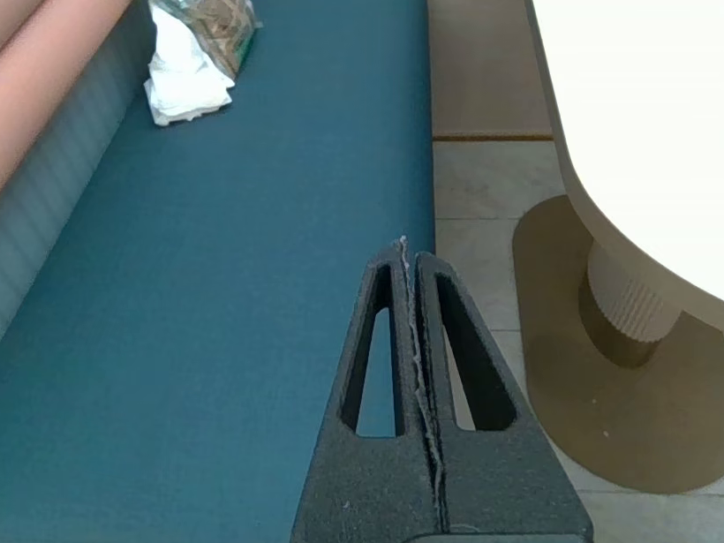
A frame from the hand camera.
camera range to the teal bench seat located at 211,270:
75.5 centimeters
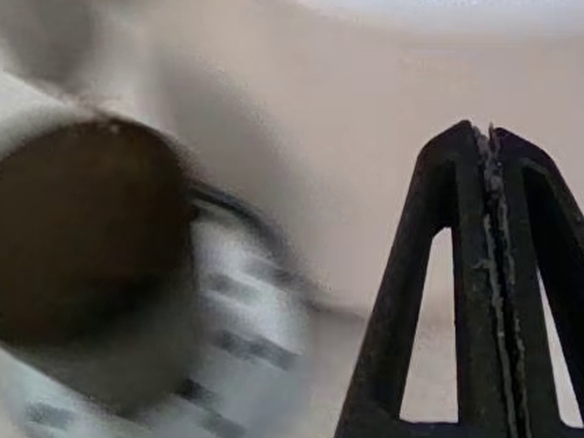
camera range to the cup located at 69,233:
26.2 centimeters
